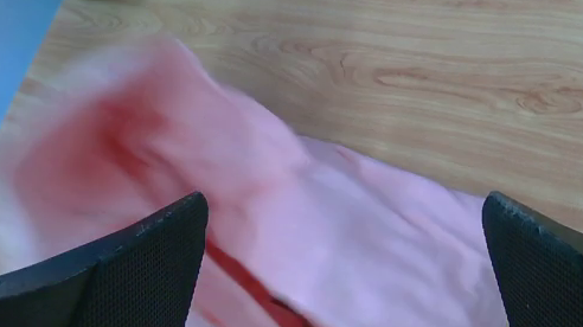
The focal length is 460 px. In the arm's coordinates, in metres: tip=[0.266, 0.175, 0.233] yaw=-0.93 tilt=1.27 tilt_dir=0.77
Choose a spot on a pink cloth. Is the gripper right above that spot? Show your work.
Pink cloth: pixel (373, 251)
Going straight down, the gripper lands at: (466, 273)
Offset right in the picture ≈ -0.068 m
Offset up in the picture ≈ 0.019 m
Picture right, in the arm's axes = (cos(yaw), sin(yaw)) = (cos(-0.93), sin(-0.93)) = (0.598, -0.802)
Picture up, in the arm's axes = (-sin(yaw), cos(yaw)) = (0.802, 0.598)
Move = offset right · picture right + offset up · picture up = -0.068 · (0.598, -0.802) + 0.019 · (0.802, 0.598) = (-0.025, 0.066) m
Goal = tip + move = (0.266, 0.175) + (-0.025, 0.066) = (0.241, 0.241) m
Distance to move = √((-0.025)² + 0.066²) = 0.071 m
Lined up (within 0.02 m)? 0.071 ≥ 0.02, so no
